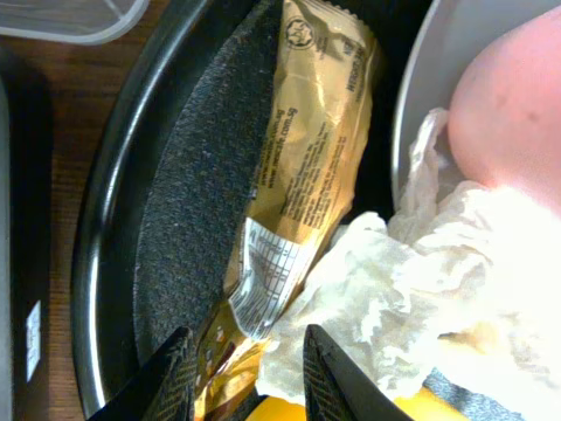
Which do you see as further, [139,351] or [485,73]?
[139,351]

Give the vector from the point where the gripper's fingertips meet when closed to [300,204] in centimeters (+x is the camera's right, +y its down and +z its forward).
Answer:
(1.4, -3.6, 1.1)

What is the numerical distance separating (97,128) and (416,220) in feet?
0.353

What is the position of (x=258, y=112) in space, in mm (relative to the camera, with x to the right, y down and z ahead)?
(-8, -33, 130)

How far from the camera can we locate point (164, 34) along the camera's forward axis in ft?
0.347

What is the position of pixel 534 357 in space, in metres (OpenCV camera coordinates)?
(0.067, 0.039, 0.105)

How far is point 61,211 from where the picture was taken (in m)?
0.130

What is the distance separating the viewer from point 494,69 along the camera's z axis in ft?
0.358

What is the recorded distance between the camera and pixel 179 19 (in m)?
0.107

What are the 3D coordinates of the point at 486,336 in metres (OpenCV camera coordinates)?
(0.056, 0.035, 0.108)

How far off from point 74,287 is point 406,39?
13.8 cm

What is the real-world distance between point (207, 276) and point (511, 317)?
96 millimetres

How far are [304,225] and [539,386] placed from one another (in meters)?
0.076

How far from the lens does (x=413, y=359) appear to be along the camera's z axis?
10.2cm

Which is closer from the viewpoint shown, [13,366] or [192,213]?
[13,366]

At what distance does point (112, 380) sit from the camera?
13.2 centimetres

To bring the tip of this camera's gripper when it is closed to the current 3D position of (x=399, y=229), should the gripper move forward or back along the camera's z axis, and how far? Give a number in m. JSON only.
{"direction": "forward", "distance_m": 0.020}

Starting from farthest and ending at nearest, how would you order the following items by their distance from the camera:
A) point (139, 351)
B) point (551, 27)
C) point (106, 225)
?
point (139, 351), point (106, 225), point (551, 27)

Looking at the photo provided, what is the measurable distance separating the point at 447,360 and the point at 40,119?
13.8 centimetres

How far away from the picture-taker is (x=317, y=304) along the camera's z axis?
10.8 centimetres

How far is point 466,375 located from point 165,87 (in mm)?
119

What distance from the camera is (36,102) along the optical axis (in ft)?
0.348

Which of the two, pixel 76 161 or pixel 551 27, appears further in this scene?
pixel 76 161

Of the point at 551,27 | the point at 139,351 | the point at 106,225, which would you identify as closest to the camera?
the point at 551,27

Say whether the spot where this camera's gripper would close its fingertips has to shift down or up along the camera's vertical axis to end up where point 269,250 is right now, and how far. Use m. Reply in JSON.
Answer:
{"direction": "up", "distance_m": 0.022}

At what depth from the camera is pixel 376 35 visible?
130 mm

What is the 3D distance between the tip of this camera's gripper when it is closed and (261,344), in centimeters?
1.5
